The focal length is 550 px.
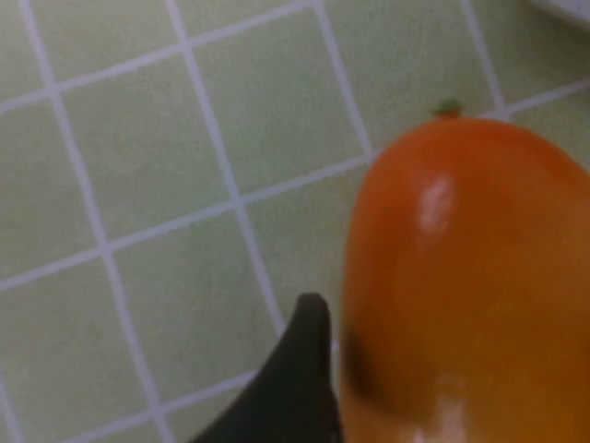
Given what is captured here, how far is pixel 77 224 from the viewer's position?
15.5 cm

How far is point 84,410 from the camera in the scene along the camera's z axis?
155 millimetres

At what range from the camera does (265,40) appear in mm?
155

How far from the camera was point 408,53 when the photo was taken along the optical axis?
154mm

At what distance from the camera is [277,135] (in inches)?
6.08

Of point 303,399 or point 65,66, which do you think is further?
point 65,66

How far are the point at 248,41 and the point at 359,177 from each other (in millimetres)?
49

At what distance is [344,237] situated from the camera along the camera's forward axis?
15.4 cm

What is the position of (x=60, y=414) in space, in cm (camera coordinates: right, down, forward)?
(-6.3, 5.2, 15.5)

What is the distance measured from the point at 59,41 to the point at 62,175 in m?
0.037

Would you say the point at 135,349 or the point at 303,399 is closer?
the point at 303,399

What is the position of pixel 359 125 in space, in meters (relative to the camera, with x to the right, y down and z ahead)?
(0.020, -0.028, 0.154)

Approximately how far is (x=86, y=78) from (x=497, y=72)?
11.3 centimetres

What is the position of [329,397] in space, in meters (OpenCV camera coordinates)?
(0.006, 0.024, 0.078)

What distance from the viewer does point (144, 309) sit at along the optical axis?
155mm

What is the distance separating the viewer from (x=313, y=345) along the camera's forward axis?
9.1 cm

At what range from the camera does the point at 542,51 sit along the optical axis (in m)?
0.153

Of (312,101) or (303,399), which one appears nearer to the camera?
(303,399)

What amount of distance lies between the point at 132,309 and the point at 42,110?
0.199ft

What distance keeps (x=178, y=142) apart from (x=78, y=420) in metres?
0.082
